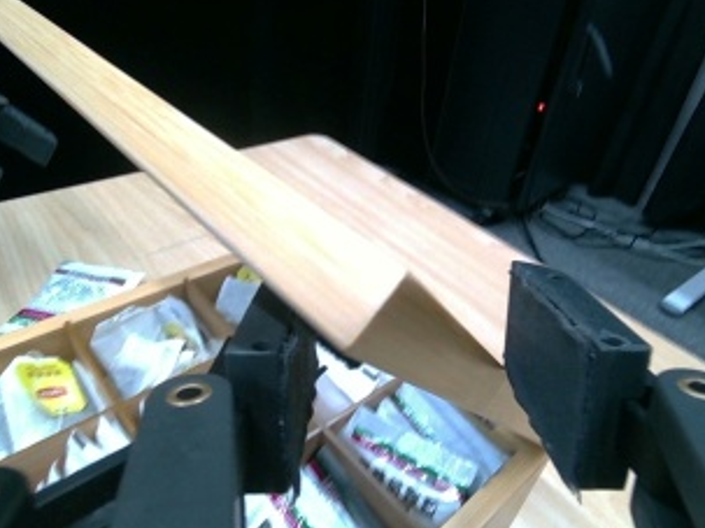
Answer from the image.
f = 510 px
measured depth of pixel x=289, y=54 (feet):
4.3
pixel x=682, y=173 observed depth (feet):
6.0
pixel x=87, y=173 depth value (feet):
3.3
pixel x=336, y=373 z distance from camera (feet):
0.9
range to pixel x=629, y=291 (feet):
5.3
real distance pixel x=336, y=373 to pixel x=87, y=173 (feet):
3.1
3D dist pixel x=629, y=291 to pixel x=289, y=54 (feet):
4.2
